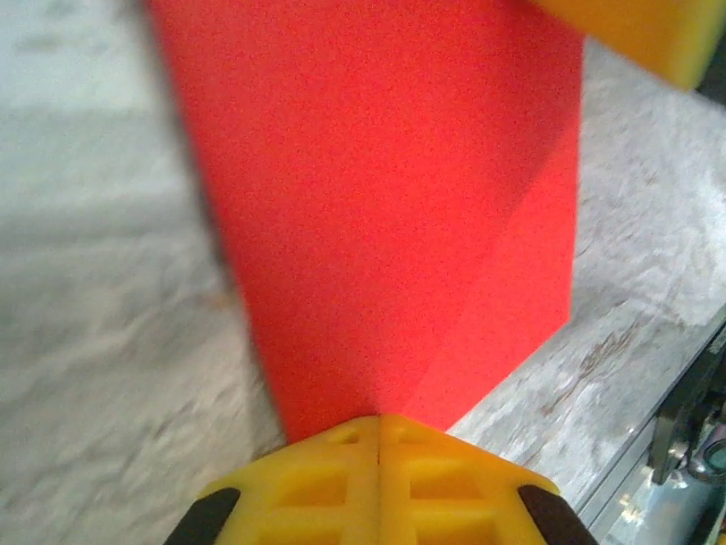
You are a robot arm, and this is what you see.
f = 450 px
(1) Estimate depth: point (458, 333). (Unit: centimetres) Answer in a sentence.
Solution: The estimated depth of point (458, 333) from the camera is 10.3 centimetres.
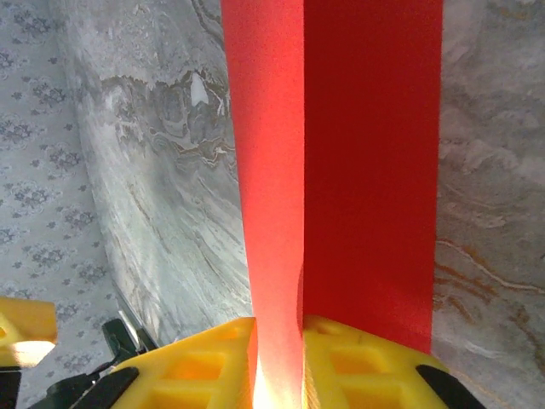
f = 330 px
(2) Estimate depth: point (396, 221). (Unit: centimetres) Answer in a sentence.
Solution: The estimated depth of point (396, 221) from the camera is 9.3 centimetres.
